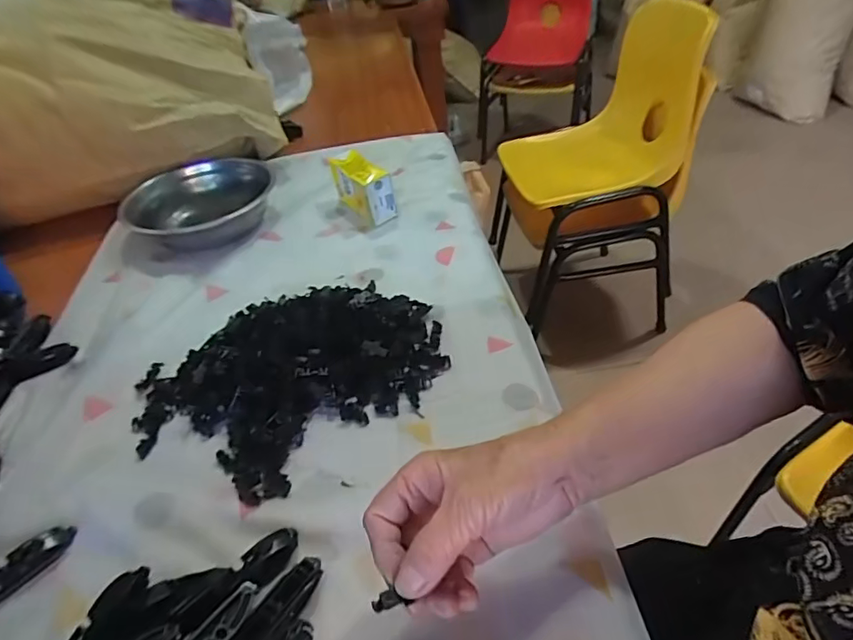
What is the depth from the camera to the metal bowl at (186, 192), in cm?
72.2
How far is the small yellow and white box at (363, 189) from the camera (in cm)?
72.7
